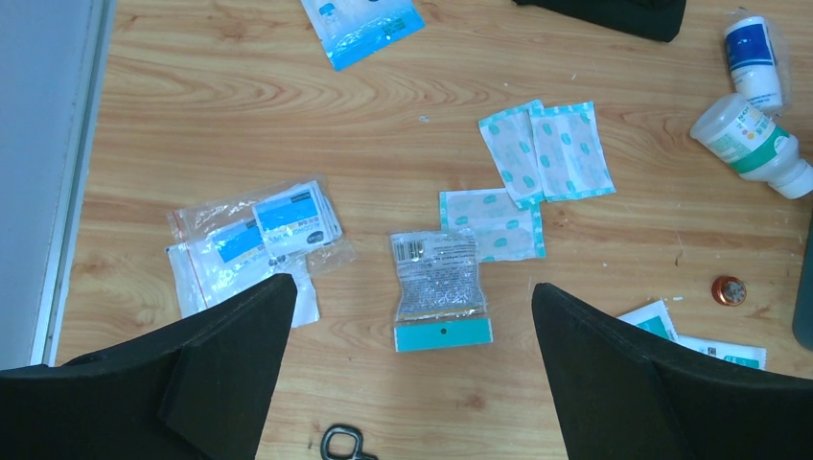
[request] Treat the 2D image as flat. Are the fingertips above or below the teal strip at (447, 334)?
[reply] The fingertips appear above the teal strip at (447, 334) in the 2D image.
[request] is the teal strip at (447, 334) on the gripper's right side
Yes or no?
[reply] Yes
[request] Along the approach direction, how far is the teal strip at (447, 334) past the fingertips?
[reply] 7.3 centimetres ahead.
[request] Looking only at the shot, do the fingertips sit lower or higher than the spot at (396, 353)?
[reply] The fingertips are higher in the shot.
